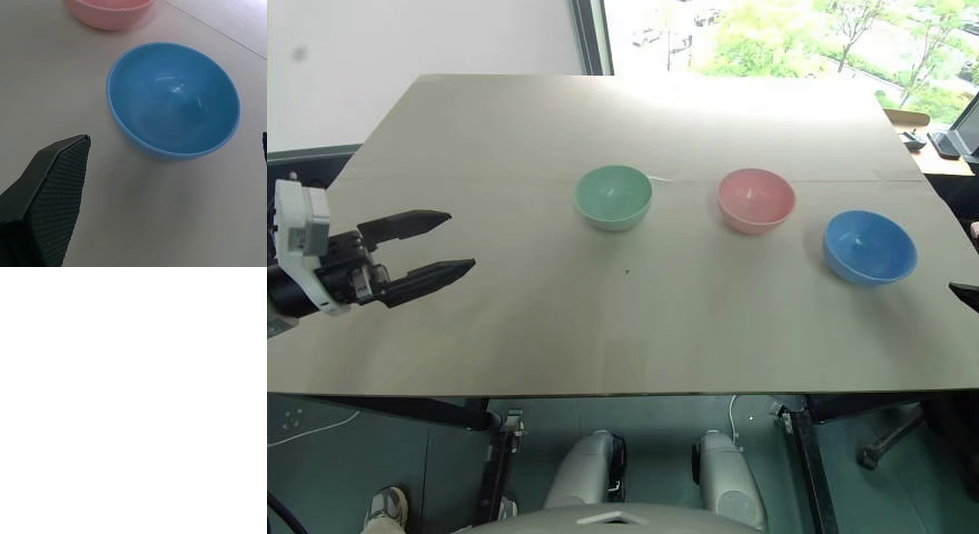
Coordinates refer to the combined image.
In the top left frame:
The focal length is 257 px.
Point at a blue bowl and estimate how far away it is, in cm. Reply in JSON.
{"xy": [172, 99], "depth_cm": 29.0}
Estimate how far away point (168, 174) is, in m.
0.249
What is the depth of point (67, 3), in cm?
29.6
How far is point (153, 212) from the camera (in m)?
0.227
